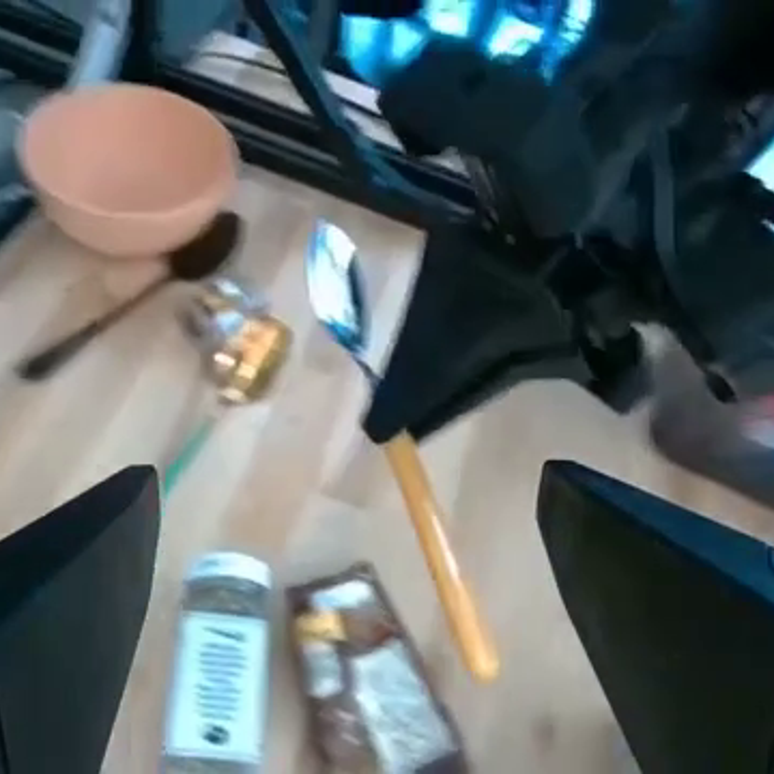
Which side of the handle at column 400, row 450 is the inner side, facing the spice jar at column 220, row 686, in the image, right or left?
Left
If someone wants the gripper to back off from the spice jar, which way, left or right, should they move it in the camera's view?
Right
